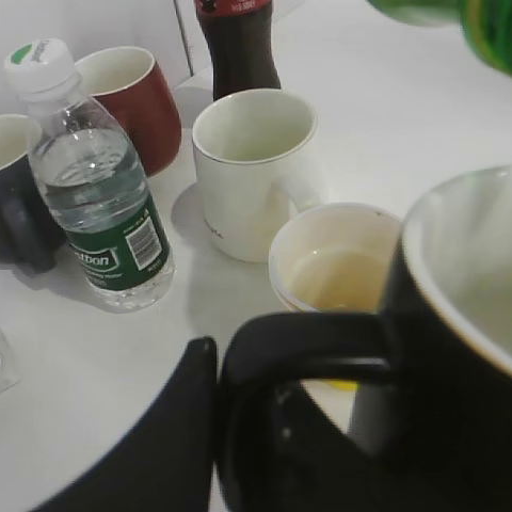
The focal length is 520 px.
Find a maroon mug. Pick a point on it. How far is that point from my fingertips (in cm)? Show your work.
Where the fingertips would meet: pixel (231, 393), depth ≈ 12.0 cm
Maroon mug: pixel (134, 101), depth ≈ 40.9 cm
Forward = object depth − fingertip depth = 40.9 − 12.0 = 28.9 cm
Right of the fingertips ≈ -6.9 cm
Down from the fingertips ≈ -14.2 cm
Straight-line distance = √(forward² + right² + down²) = √(28.9² + (-6.9)² + (-14.2)²) = 32.9 cm
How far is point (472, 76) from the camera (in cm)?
47.2
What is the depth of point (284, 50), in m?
0.566
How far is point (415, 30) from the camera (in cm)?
54.6
